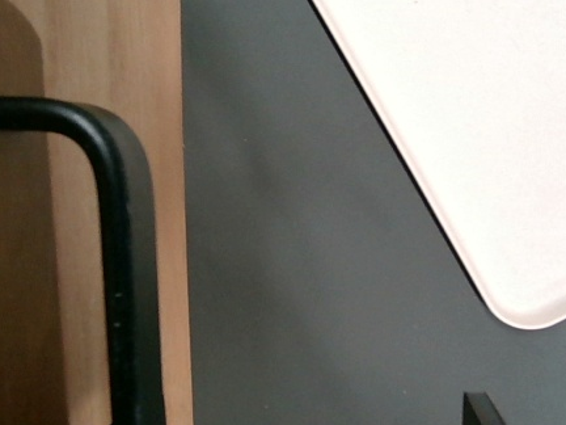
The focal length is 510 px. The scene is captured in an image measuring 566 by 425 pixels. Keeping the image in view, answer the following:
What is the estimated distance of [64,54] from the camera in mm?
152

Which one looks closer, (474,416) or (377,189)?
(474,416)

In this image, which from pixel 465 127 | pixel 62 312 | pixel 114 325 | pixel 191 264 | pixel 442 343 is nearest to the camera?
pixel 114 325

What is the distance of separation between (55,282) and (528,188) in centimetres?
31.1

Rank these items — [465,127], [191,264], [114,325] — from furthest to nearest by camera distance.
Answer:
[191,264], [465,127], [114,325]

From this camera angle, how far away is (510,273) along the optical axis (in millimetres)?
353

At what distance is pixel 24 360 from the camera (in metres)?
0.130

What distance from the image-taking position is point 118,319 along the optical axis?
112 mm

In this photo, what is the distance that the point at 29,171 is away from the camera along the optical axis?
135 mm

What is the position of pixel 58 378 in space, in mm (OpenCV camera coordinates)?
(-61, 45, 142)

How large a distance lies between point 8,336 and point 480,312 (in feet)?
1.059

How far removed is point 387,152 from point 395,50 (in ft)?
0.234

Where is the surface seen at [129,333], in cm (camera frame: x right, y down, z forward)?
(-3.3, 2.6, 11.2)

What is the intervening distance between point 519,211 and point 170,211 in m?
0.250

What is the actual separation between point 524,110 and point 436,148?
65 mm

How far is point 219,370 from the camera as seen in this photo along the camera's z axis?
1.375ft

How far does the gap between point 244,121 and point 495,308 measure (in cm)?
23.3

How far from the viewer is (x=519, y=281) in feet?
1.157

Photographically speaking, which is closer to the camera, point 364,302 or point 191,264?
point 364,302

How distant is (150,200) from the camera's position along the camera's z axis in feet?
0.397

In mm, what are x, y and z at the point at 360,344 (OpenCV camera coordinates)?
(61, 103, 388)

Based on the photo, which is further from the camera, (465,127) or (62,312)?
(465,127)

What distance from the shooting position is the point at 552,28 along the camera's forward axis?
12.82 inches
